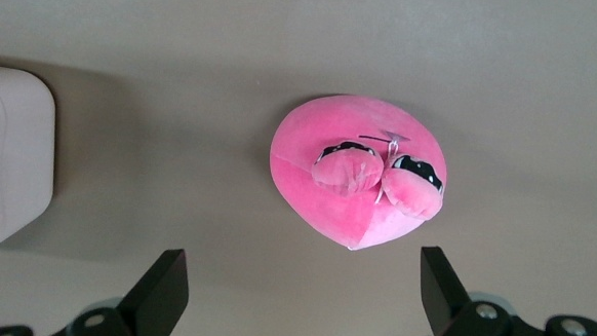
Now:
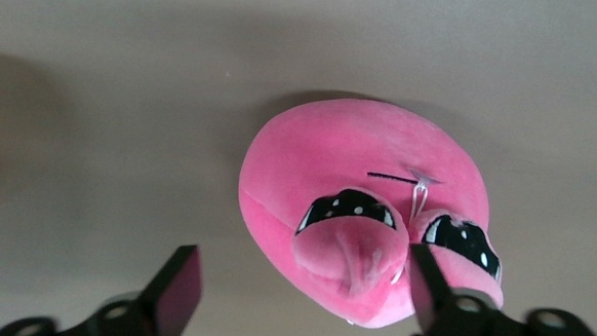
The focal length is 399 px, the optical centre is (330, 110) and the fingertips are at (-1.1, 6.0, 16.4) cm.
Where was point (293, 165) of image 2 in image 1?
[310, 134]
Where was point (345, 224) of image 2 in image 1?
[344, 153]
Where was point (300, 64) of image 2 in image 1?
[310, 74]
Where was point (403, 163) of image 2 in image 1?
[382, 130]
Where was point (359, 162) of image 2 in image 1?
[353, 129]
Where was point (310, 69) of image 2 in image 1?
[318, 78]
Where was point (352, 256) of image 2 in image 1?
[349, 167]
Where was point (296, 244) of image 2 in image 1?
[316, 168]
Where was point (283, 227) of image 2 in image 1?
[304, 173]
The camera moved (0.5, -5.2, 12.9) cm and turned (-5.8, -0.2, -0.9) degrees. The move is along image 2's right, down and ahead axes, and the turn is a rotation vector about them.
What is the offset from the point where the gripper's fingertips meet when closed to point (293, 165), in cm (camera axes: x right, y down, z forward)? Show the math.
Same point in image 1: (310, 134)
Lens distortion: small
Corrected for the turn = (310, 134) rotated by (5.8, 0.2, 0.9) degrees = (311, 93)
Disparity in y = 93 - 165 = -72 px
Pixels from centre = 93 - 110 = -17 px
Depth = (focal length * move down - pixels from centre * move ahead) / disparity = (399 * (-5.2) - (-17) * 12.9) / (-72) = (-2074.8 - (-219.3)) / (-72) = -1855.5 / (-72) = 25.8 cm
Right of the camera = (x - centre x) * depth / focal length = (293 - 330) * 25.8 / 399 = -2.4 cm
Down from the camera = (y - centre y) * depth / focal length = (165 - 110) * 25.8 / 399 = 3.6 cm
Offset = (right, down, depth) - fingertips = (-2.4, 3.6, 25.8) - (-1.1, 6.0, 16.4) = (-1.3, -2.4, 9.4) cm
Is that point where the fingertips would close? no
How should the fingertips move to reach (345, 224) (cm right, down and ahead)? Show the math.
Same point in image 1: (344, 153)
Lens distortion: small
Corrected for the turn = (344, 153) rotated by (5.8, 0.2, 0.9) degrees = (345, 113)
Disparity in y = 113 - 224 = -111 px
Pixels from centre = 113 - 110 = 3 px
Depth = (focal length * move down - pixels from centre * move ahead) / disparity = (399 * (-5.2) - 3 * 12.9) / (-111) = (-2074.8 - 38.7) / (-111) = -2113.5 / (-111) = 19.0 cm
Right of the camera = (x - centre x) * depth / focal length = (345 - 330) * 19.0 / 399 = 0.7 cm
Down from the camera = (y - centre y) * depth / focal length = (224 - 110) * 19.0 / 399 = 5.4 cm
Offset = (right, down, depth) - fingertips = (0.7, 5.4, 19.0) - (-1.1, 6.0, 16.4) = (1.8, -0.6, 2.6) cm
Is that point where the fingertips would close? no
